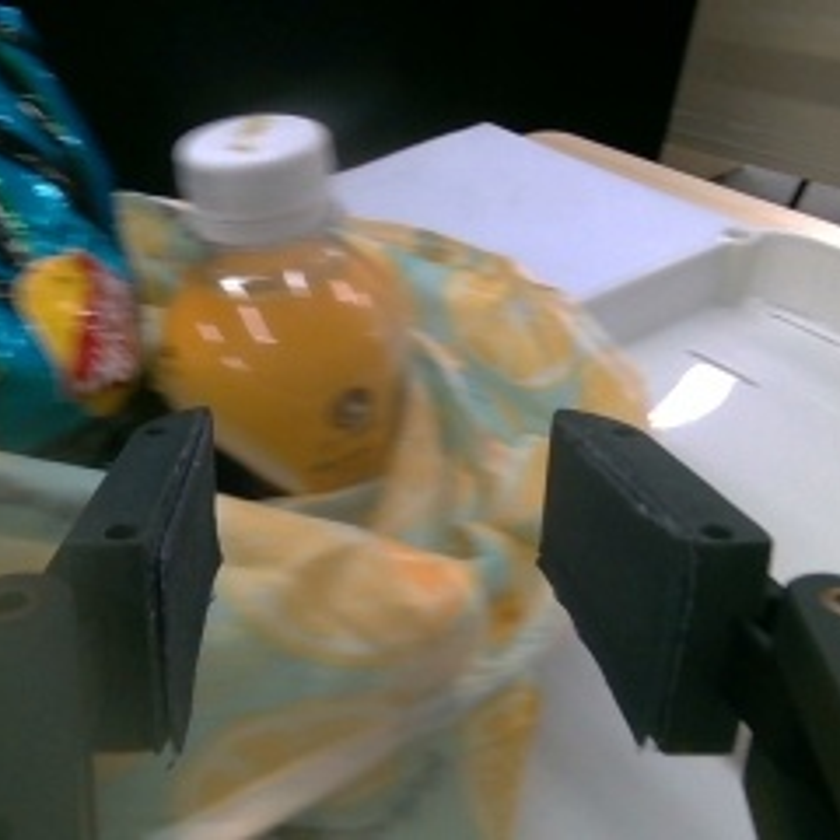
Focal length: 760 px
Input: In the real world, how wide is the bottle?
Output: 4.9 centimetres.
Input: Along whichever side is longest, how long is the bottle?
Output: 7.6 centimetres.
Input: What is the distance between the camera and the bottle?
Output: 15.6 centimetres.
